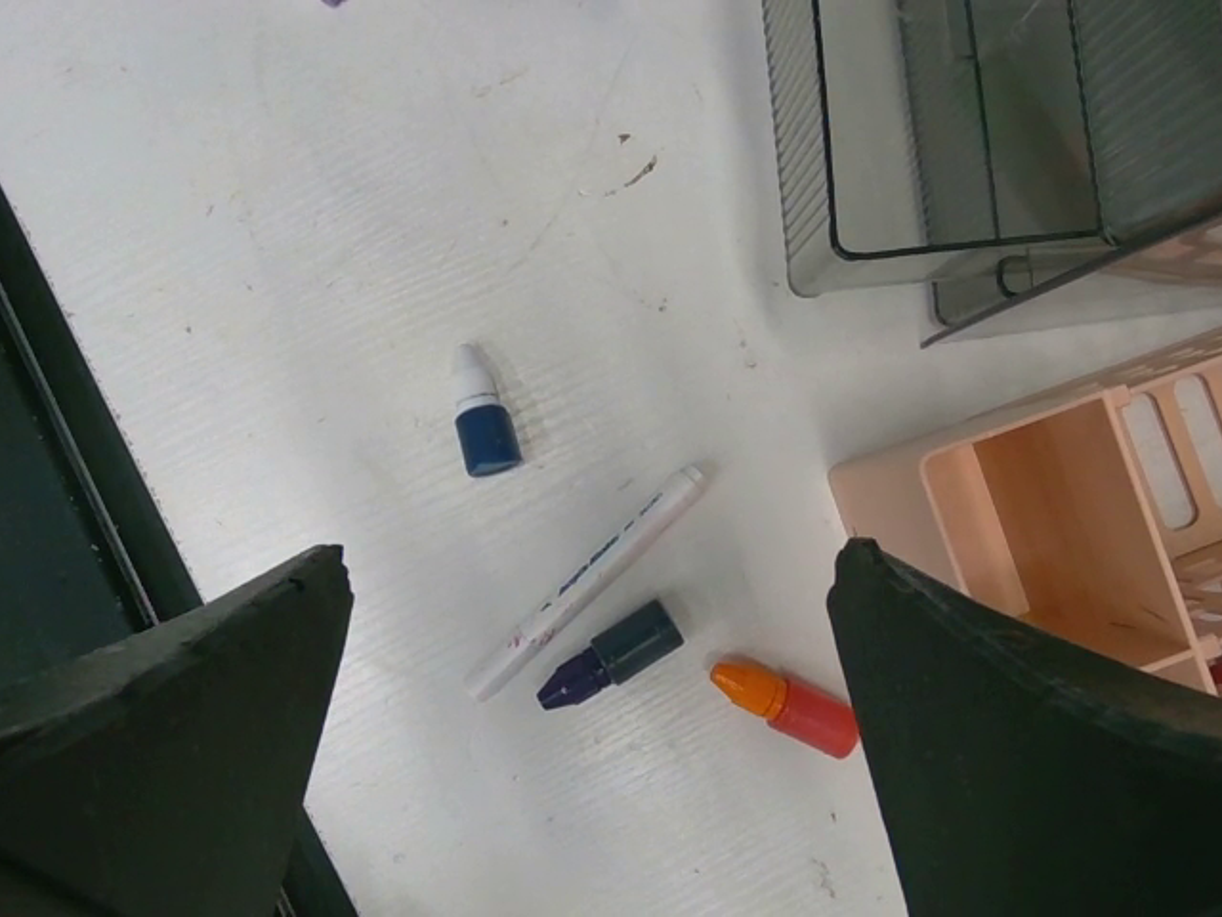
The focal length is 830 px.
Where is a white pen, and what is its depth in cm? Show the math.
Location: (676, 495)
Edge pixels: (472, 693), (701, 471)
Apparent size = √((701 - 472)² + (693 - 471)²) = 319 px
True size ≈ 12.3 cm
Distance = focal length × true size / apparent size = 830 × 12.3 / 319 = 32.0 cm
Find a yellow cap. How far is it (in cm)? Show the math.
Location: (755, 688)
Edge pixels: (715, 668), (785, 703)
Apparent size = √((785 - 715)² + (703 - 668)²) = 78 px
True size ≈ 2.9 cm
Distance = focal length × true size / apparent size = 830 × 2.9 / 78 = 30.9 cm
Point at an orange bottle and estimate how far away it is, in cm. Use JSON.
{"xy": [806, 715], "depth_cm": 30.9}
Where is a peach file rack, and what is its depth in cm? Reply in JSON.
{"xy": [1014, 501], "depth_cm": 32.0}
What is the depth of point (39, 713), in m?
0.076
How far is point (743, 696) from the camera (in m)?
0.311
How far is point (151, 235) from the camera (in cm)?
32.7
